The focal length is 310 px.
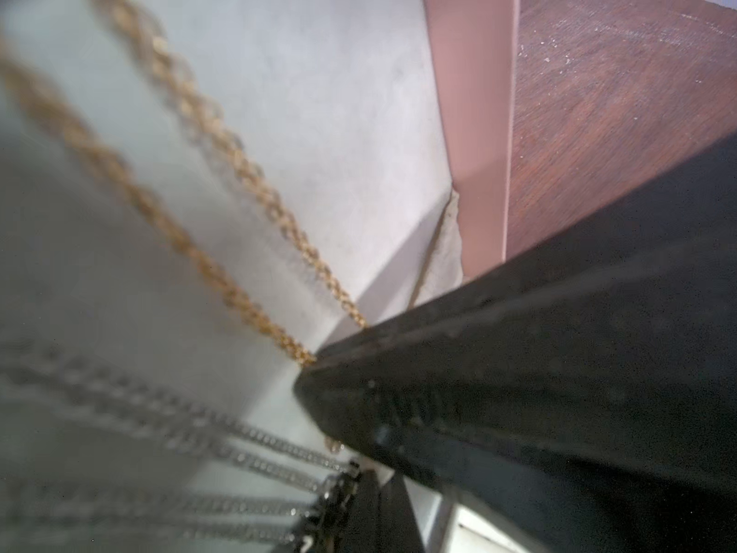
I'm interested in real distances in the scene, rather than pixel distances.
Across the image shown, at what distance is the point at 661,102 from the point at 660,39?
0.356 ft

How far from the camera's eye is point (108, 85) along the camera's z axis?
0.042 m

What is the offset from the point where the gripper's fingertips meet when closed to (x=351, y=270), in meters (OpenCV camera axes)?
(-0.007, -0.057, -0.005)

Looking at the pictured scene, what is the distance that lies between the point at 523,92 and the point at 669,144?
0.451 ft

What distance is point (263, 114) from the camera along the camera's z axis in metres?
0.055

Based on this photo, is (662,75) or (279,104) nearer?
(279,104)

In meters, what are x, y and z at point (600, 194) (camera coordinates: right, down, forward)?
(0.198, -0.065, 0.263)

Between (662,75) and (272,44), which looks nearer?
(272,44)

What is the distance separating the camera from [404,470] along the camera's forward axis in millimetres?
67

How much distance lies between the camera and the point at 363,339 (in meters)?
0.072

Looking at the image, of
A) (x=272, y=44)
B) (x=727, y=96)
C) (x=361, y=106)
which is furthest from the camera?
(x=727, y=96)

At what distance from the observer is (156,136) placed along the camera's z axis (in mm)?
46

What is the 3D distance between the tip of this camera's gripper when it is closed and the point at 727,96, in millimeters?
464

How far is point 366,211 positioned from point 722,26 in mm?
542

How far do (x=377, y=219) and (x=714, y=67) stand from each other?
1.528 ft

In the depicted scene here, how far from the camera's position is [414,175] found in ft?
0.336

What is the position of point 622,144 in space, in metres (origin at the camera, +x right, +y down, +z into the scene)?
(0.234, -0.113, 0.285)

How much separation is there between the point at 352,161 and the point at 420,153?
1.41 inches

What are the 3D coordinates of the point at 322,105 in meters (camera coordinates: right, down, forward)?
(-0.009, -0.032, 0.064)

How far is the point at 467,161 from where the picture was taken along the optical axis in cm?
12.4

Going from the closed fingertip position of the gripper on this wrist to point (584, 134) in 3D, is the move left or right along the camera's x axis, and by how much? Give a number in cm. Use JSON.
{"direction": "right", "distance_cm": 20.1}

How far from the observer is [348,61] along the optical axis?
2.63 inches

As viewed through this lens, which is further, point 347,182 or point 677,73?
point 677,73

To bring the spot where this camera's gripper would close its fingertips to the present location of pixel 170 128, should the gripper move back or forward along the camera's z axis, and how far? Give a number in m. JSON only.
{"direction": "back", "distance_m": 0.045}

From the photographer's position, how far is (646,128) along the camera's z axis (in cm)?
29.2

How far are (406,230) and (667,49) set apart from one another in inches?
17.71

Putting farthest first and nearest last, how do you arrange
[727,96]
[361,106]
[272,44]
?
[727,96] > [361,106] > [272,44]
